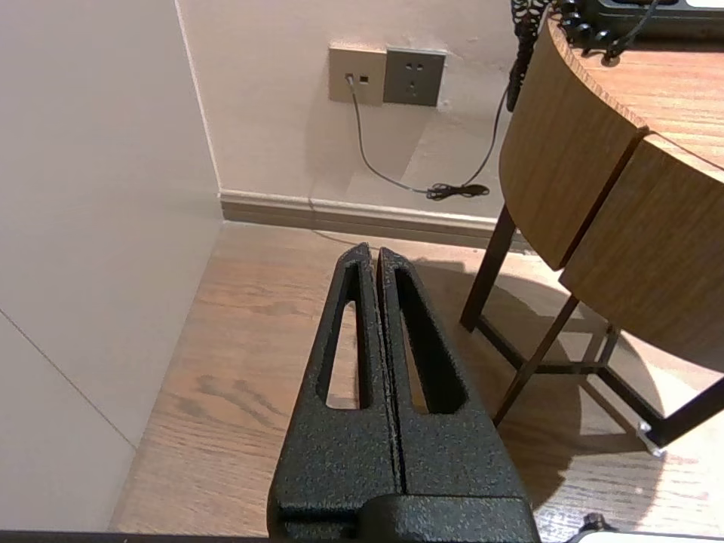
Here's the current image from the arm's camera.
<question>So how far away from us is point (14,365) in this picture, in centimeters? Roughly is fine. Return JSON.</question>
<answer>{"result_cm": 42}</answer>
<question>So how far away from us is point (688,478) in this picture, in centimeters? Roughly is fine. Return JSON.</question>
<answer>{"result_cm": 69}</answer>
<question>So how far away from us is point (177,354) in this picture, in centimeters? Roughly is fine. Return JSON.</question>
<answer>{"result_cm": 75}</answer>
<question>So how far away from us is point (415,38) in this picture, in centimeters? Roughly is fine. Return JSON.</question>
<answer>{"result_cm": 66}</answer>
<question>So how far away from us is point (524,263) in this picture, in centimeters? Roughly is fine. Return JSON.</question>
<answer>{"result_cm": 95}</answer>
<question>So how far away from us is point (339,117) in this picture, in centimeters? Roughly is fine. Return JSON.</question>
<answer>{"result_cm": 76}</answer>
